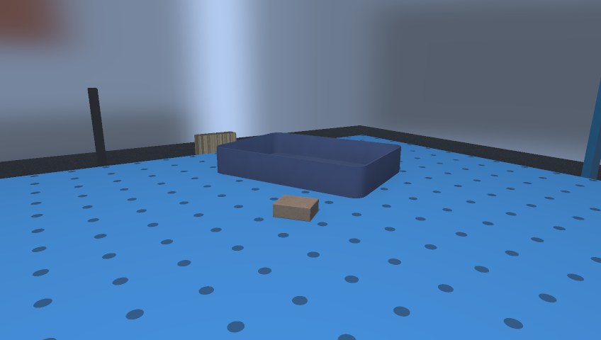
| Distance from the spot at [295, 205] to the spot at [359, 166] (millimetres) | 132 |
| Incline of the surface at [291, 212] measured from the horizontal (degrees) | 90 |
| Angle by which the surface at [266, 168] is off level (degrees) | 90 |
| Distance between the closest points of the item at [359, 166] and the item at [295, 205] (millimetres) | 76 |
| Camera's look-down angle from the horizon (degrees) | 15 |
